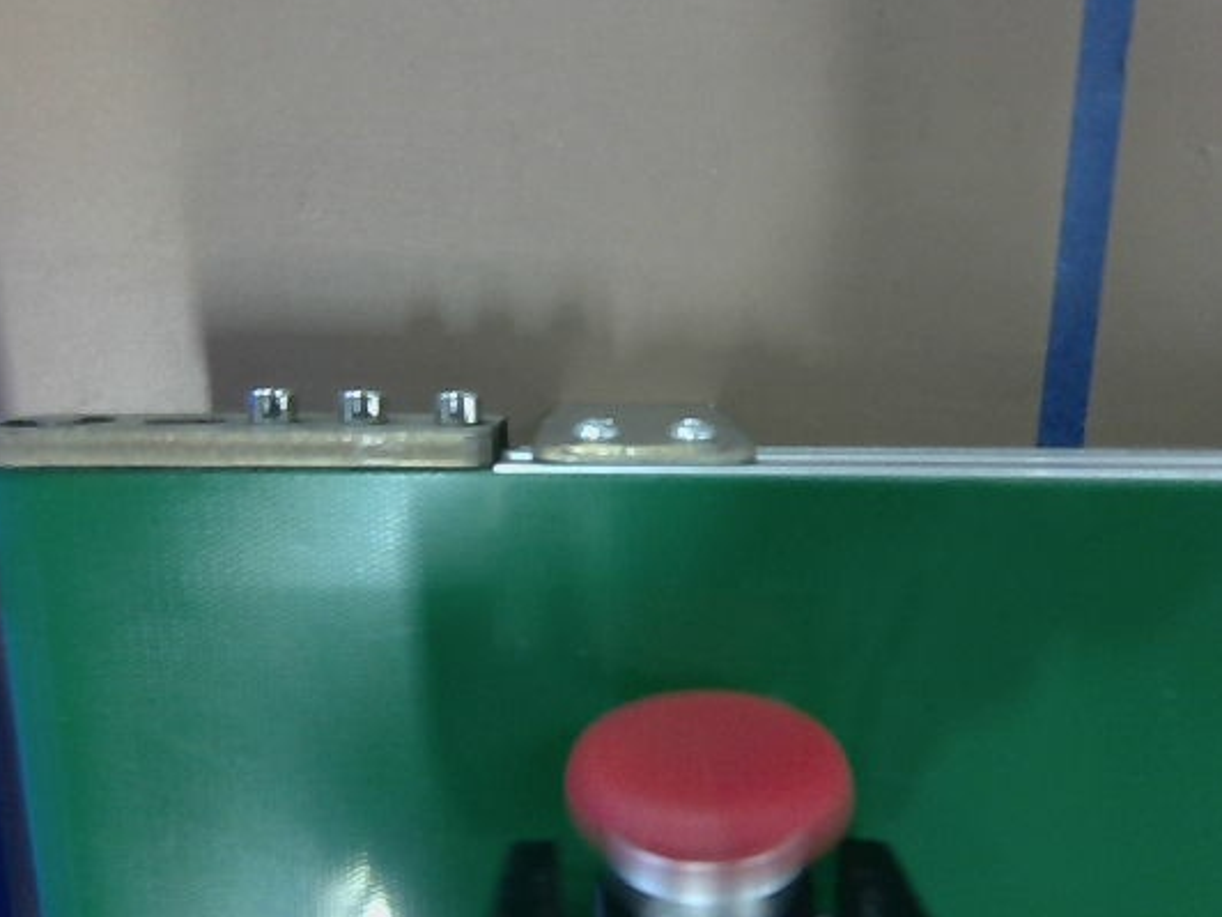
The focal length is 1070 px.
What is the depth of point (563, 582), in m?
0.164
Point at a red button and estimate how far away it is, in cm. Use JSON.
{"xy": [687, 777], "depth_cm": 14.2}
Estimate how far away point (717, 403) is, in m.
0.226
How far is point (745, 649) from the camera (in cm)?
16.7
